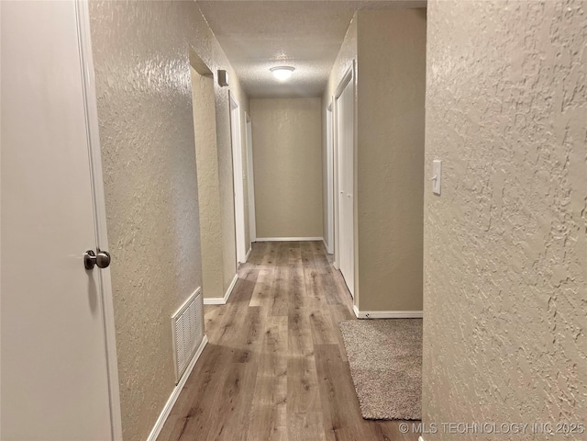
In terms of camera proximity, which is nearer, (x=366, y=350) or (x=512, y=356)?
(x=512, y=356)

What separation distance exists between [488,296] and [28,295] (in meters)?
1.08

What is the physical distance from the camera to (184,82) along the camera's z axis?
7.45 ft

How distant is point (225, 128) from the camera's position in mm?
3611

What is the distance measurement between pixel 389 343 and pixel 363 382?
0.53 m

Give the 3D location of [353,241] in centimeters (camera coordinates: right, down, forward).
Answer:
(50, 17, 329)

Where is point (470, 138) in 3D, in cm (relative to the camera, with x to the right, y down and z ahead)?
(48, -22, 107)

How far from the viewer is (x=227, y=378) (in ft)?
7.27

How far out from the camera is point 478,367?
1055 millimetres

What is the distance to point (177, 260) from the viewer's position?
81.4 inches

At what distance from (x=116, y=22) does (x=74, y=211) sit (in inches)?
29.2

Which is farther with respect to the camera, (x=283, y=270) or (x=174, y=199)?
(x=283, y=270)

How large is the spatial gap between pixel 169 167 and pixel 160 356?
890 mm

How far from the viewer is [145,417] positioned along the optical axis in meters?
1.62

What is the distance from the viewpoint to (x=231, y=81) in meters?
4.16

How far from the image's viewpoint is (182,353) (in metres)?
2.14

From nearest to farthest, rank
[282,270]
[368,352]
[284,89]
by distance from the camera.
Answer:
1. [368,352]
2. [282,270]
3. [284,89]

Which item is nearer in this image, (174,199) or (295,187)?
(174,199)

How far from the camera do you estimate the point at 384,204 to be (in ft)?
9.59

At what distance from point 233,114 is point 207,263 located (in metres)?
2.04

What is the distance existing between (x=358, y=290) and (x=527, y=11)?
8.05 ft

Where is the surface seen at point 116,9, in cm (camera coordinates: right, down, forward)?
(-63, -74, 140)

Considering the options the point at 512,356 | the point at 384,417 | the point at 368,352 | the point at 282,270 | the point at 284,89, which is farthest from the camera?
the point at 284,89
